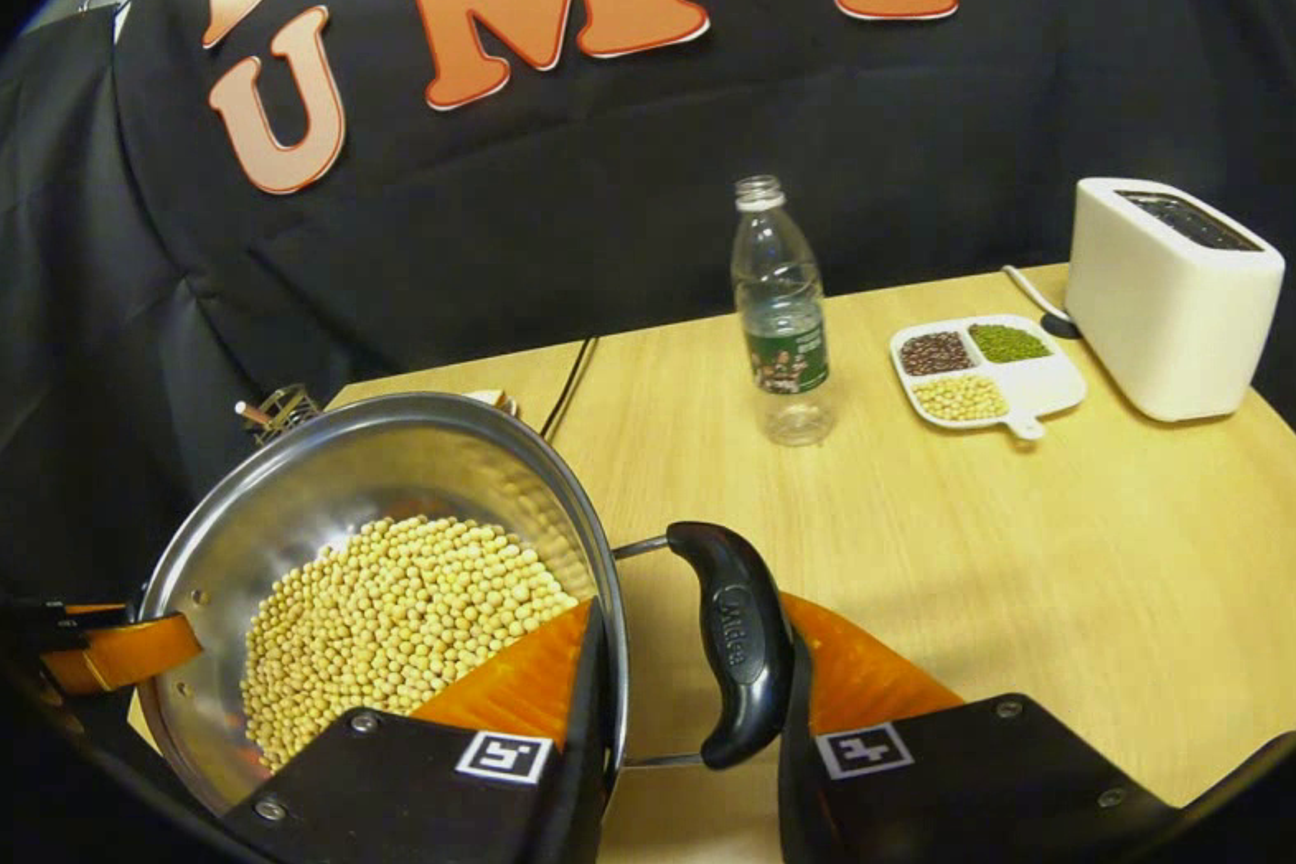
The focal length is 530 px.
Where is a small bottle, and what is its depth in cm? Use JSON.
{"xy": [772, 254], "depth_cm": 33.9}
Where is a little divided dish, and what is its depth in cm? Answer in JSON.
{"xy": [998, 375], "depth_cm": 39.3}
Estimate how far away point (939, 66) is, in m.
0.501
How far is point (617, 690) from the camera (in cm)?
9.4
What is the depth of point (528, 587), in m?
0.191
